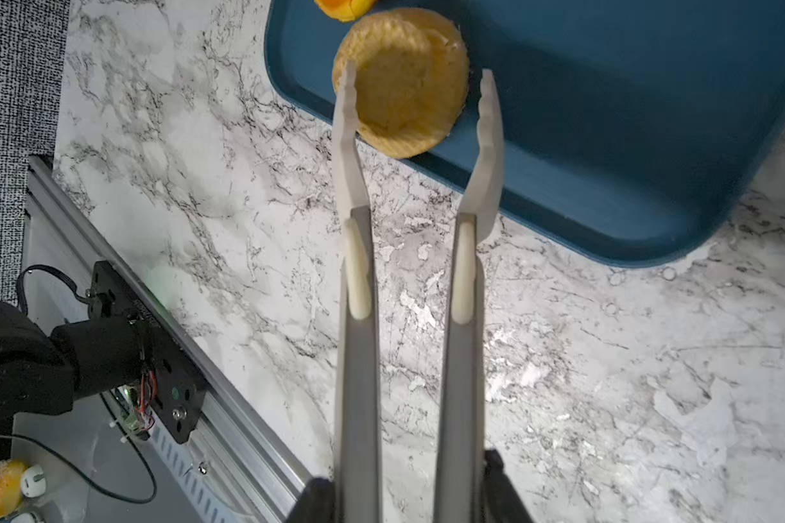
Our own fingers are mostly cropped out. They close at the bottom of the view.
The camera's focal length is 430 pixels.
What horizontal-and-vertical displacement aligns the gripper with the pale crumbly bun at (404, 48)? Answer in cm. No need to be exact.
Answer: Left by 0 centimeters and up by 8 centimeters.
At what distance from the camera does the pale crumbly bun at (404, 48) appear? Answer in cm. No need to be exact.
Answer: 19 centimeters.
